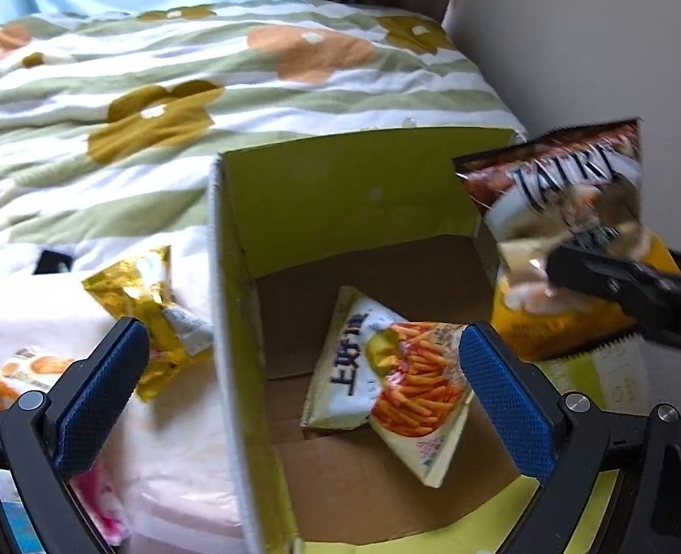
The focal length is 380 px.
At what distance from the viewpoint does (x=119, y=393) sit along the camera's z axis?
3.53 inches

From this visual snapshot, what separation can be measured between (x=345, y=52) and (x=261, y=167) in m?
0.71

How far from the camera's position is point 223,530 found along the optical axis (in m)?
0.24

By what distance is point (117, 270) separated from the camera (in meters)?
0.27

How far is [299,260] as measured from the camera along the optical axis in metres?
0.33

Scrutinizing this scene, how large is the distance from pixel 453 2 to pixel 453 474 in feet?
4.66

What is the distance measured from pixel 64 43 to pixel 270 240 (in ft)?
3.16

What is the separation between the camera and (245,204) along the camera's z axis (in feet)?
0.87

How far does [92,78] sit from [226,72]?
0.33 m

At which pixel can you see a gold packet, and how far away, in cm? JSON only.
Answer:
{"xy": [147, 306], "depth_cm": 25.5}

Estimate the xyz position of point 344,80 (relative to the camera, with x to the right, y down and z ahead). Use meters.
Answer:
(0.015, -0.448, 0.780)

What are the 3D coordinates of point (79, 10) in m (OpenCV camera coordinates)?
(-0.898, -0.887, 0.805)

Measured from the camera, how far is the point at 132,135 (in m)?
0.60

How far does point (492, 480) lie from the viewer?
11.05 inches

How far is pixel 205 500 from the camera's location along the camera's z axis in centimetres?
25.1

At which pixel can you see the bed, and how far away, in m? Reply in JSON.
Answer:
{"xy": [160, 86], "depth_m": 0.662}

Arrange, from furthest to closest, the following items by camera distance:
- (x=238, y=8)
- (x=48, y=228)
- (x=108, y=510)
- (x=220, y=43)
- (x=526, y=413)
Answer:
(x=238, y=8) > (x=220, y=43) > (x=48, y=228) > (x=108, y=510) > (x=526, y=413)

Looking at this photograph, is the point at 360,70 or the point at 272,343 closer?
the point at 272,343

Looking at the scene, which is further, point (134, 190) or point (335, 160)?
point (134, 190)

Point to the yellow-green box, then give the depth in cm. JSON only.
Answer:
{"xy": [349, 184], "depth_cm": 28.3}
